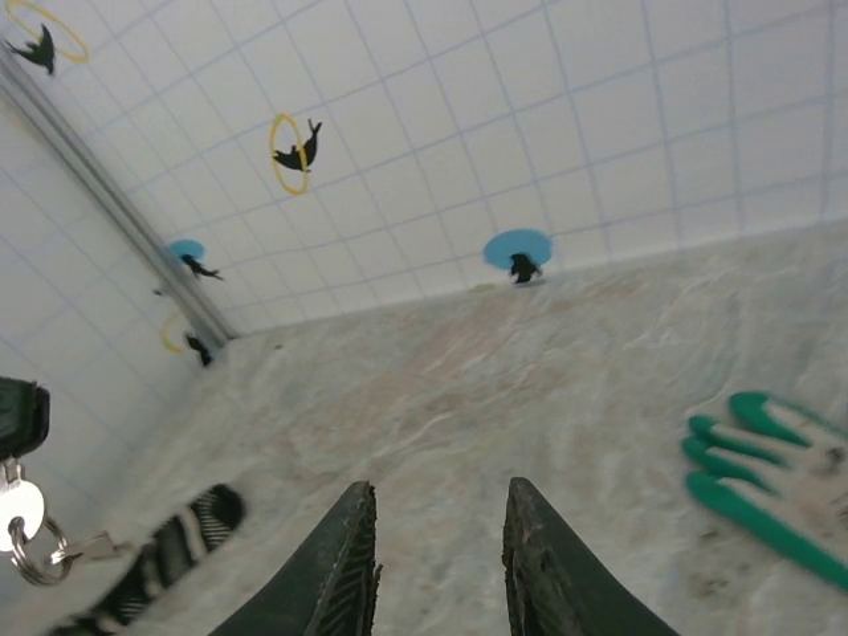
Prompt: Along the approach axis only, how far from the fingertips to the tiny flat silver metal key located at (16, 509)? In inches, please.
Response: 0.9 inches

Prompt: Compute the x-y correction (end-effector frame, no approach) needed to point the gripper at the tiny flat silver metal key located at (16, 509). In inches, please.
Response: 4.2 inches left and 1.1 inches down

